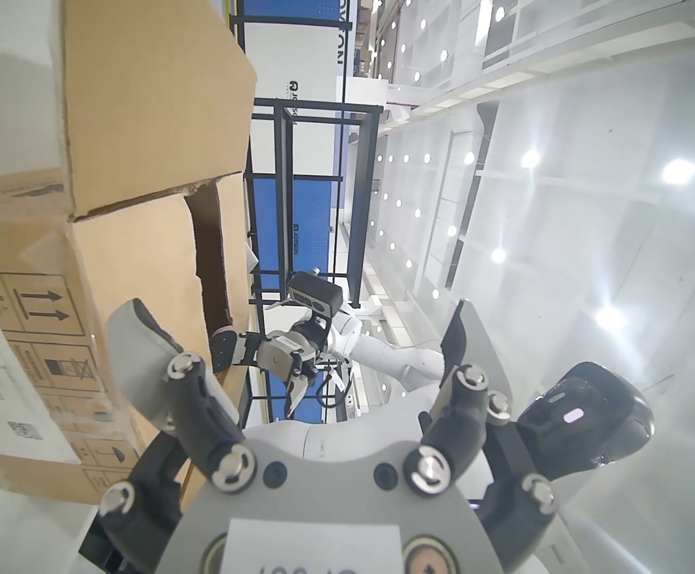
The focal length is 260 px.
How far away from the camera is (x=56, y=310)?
0.365 ft

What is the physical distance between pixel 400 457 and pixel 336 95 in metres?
3.31

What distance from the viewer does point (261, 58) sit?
2.41 m

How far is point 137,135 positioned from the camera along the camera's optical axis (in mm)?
121

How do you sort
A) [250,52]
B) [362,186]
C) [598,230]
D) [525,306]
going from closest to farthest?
[362,186]
[250,52]
[598,230]
[525,306]

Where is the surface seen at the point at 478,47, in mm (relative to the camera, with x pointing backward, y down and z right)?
(-3925, -3989, 2391)

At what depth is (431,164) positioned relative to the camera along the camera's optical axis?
18.442ft

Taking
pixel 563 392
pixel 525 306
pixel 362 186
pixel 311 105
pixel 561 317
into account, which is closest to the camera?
pixel 563 392

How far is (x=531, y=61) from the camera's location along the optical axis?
10.833ft

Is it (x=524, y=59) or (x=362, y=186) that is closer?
(x=362, y=186)

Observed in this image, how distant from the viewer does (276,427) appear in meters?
0.63

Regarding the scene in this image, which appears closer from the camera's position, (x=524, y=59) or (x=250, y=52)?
(x=250, y=52)

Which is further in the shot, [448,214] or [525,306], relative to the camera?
[448,214]

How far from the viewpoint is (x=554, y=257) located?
3.56 m

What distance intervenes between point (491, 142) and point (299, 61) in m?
3.67

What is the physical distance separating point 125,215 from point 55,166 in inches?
1.69

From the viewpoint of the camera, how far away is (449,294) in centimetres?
535.4

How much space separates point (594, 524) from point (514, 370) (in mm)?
2179

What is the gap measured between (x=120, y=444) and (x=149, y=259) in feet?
0.39

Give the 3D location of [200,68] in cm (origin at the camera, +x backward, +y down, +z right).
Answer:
(-15.9, -14.5, -8.5)

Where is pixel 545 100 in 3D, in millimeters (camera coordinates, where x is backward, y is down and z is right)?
(-3522, -2797, 3127)

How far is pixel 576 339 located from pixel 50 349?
15.473 feet

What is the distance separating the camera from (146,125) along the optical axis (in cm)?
12.5
